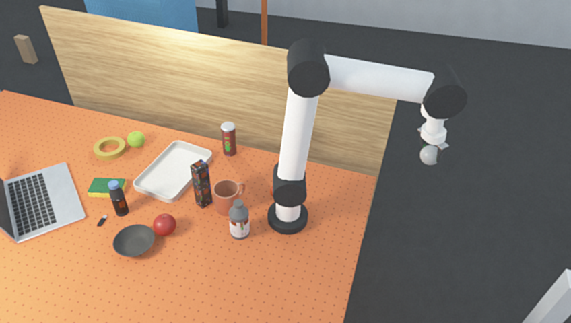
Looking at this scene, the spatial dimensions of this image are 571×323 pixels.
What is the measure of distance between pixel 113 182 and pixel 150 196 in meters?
0.169

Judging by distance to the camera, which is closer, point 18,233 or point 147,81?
point 18,233

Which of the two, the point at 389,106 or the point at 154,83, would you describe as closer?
the point at 389,106

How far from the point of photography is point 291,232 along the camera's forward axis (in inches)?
54.92

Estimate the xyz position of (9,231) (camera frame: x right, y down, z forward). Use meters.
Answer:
(-0.838, 0.213, 1.324)

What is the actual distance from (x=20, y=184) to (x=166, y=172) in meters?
0.494

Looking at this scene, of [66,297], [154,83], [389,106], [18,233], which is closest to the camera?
[66,297]

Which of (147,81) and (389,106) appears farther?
(147,81)

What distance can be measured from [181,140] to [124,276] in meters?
0.626

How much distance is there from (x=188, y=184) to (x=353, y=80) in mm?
763

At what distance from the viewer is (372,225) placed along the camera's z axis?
8.158 ft

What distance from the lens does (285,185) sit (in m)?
1.265

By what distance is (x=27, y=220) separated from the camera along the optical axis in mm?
1402

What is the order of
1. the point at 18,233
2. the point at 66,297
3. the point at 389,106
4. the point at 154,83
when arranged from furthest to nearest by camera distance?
1. the point at 154,83
2. the point at 389,106
3. the point at 18,233
4. the point at 66,297

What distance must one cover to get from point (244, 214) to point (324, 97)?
0.776m

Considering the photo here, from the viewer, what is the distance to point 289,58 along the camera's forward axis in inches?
41.28

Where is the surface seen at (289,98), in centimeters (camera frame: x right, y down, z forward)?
(0.9, -16.0, 111.2)

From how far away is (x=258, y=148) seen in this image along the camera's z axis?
2209 millimetres

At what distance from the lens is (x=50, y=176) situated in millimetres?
1549

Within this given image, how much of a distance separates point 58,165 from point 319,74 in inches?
43.16

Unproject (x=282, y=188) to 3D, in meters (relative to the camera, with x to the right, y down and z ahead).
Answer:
(-0.009, 0.080, 1.274)

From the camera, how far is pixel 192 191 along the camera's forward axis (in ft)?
5.034

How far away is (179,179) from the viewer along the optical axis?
5.158 ft
